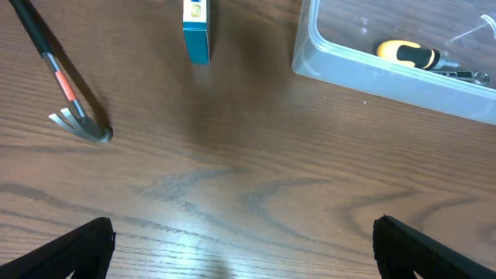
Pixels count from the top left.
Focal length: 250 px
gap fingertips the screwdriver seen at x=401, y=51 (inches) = 12
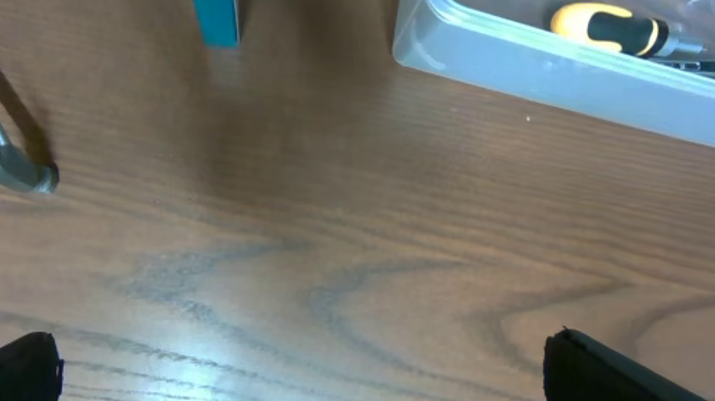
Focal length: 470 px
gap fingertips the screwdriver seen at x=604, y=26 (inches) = 12
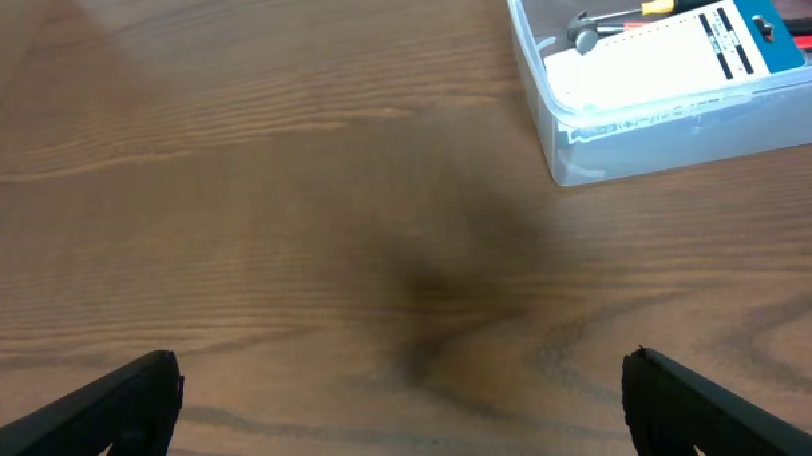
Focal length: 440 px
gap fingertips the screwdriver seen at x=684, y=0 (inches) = 16
